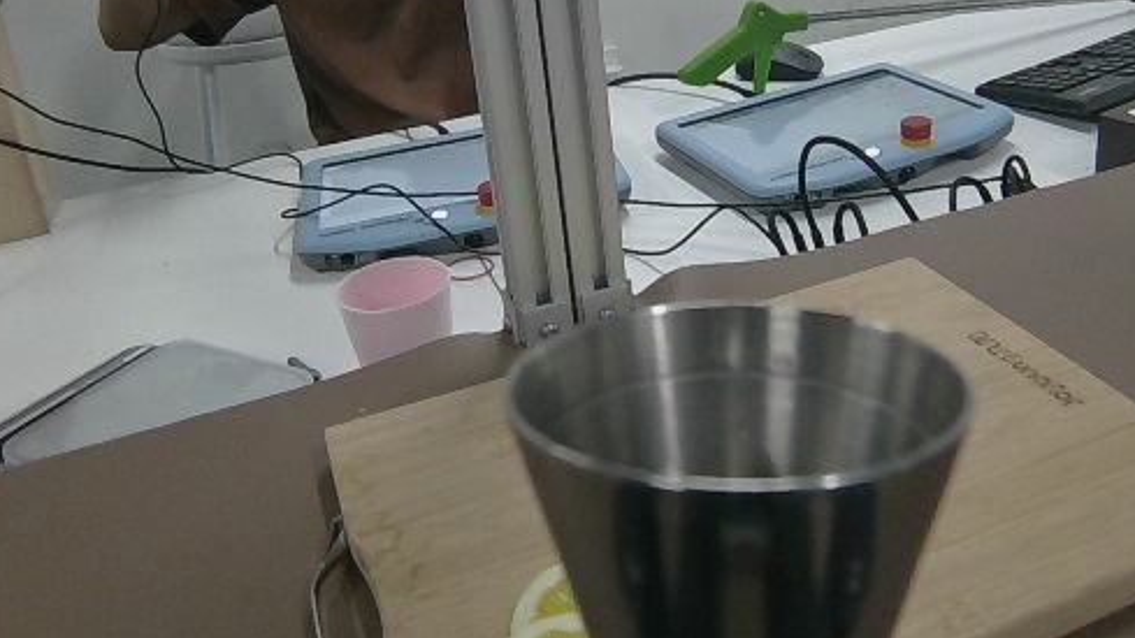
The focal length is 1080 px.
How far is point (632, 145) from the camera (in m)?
1.129
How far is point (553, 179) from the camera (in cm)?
55.3
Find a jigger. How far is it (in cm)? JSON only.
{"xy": [720, 546], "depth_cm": 15.7}
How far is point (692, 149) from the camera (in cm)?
104.4
